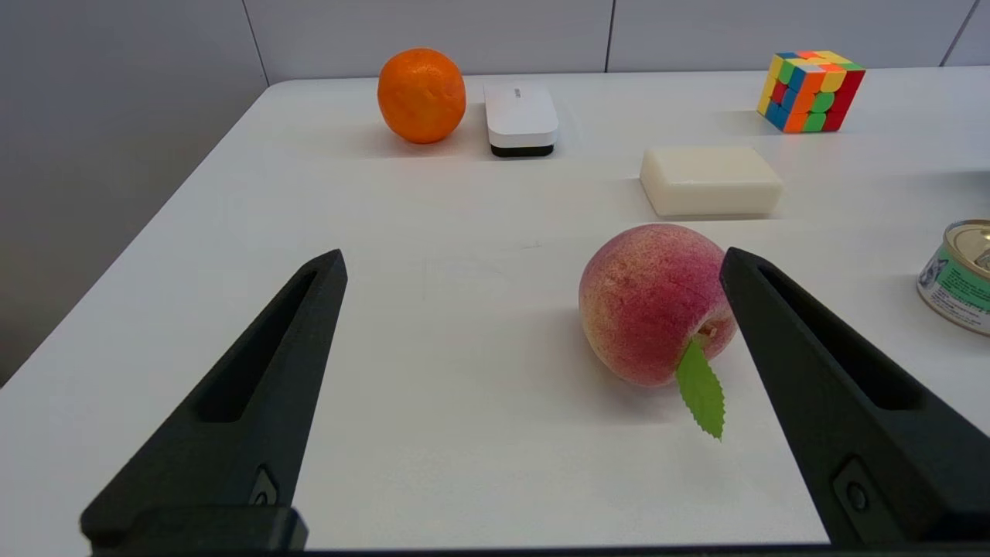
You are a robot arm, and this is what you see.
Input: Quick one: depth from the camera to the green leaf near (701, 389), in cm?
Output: about 19.6 centimeters
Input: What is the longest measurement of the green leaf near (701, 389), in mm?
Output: about 35 millimeters
